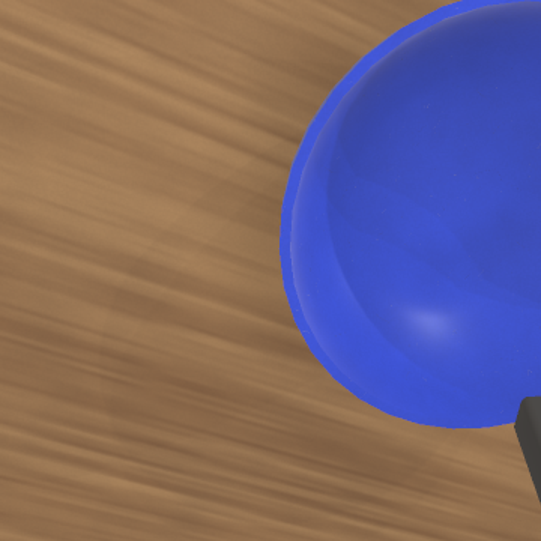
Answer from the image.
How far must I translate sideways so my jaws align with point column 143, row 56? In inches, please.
That's 1.2in to the left.
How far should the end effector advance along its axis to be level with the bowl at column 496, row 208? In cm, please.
Close to 12.9cm.
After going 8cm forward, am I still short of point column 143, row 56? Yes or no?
Yes
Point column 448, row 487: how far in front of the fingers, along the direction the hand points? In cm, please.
Around 9.5cm to go.
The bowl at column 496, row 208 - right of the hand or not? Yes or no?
Yes
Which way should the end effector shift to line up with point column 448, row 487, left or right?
Confirmed: right.
